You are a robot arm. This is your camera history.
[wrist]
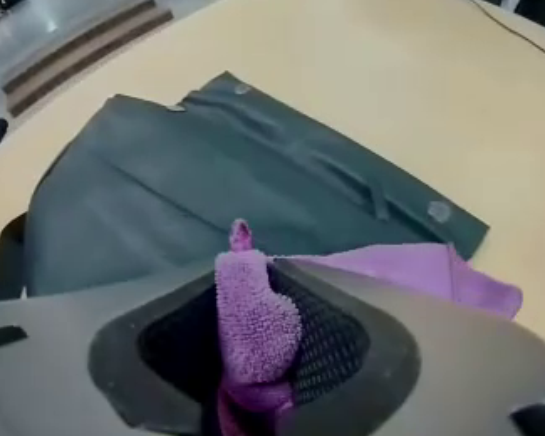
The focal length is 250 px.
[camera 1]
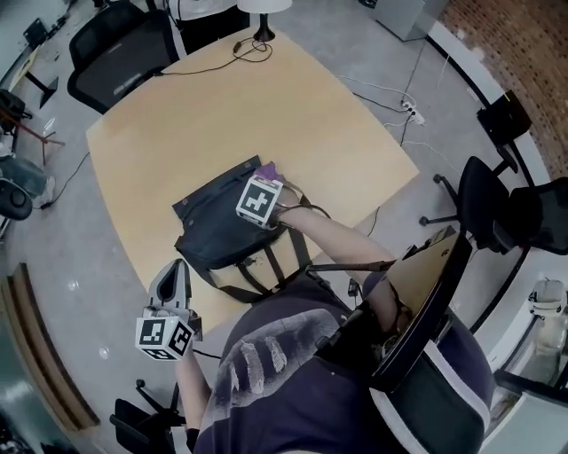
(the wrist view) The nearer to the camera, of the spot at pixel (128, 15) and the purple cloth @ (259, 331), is the purple cloth @ (259, 331).
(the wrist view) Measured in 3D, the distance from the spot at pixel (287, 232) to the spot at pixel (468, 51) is 41 centimetres.
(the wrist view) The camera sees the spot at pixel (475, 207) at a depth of 19 centimetres.
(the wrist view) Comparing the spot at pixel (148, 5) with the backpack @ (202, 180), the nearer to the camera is the backpack @ (202, 180).
